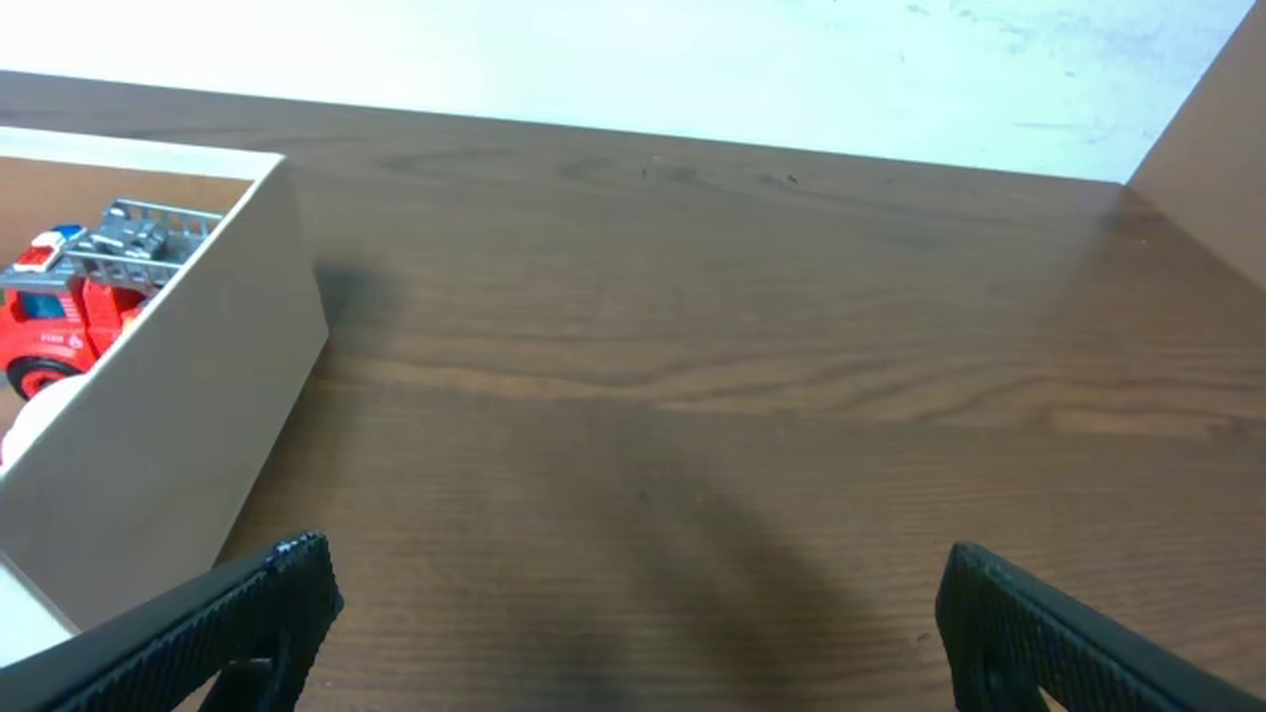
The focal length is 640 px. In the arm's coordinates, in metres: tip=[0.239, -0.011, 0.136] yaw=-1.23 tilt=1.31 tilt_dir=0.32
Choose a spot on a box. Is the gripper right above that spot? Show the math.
Box: pixel (125, 487)
Going straight down, the gripper lands: below the image
Offset right in the image: about -0.143 m
Offset up in the image: about 0.067 m
Image right, in the arm's axes = (cos(yaw), sin(yaw)) = (cos(-1.23), sin(-1.23)) = (0.334, -0.942)
Image up, in the arm's axes = (-sin(yaw), cos(yaw)) = (0.942, 0.334)
Move = offset right * image right + offset up * image up = -0.143 * (0.334, -0.942) + 0.067 * (0.942, 0.334) = (0.015, 0.157) m
Goal = tip + move = (0.239, -0.011) + (0.015, 0.157) = (0.254, 0.146) m
Distance to move = sqrt(0.015^2 + 0.157^2) = 0.158 m
Lined up (within 0.02 m)? 0.158 >= 0.02, so no
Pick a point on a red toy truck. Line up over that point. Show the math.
Red toy truck: pixel (82, 283)
Going straight down, the gripper lands: below the image
Offset right in the image: about -0.211 m
Offset up in the image: about 0.156 m
Image right, in the arm's axes = (cos(yaw), sin(yaw)) = (cos(-1.23), sin(-1.23)) = (0.334, -0.942)
Image up, in the arm's axes = (-sin(yaw), cos(yaw)) = (0.942, 0.334)
Move = offset right * image right + offset up * image up = -0.211 * (0.334, -0.942) + 0.156 * (0.942, 0.334) = (0.076, 0.251) m
Goal = tip + move = (0.239, -0.011) + (0.076, 0.251) = (0.315, 0.240) m
Distance to move = sqrt(0.076^2 + 0.251^2) = 0.262 m
Lined up before moving (within 0.02 m)? 0.262 >= 0.02, so no
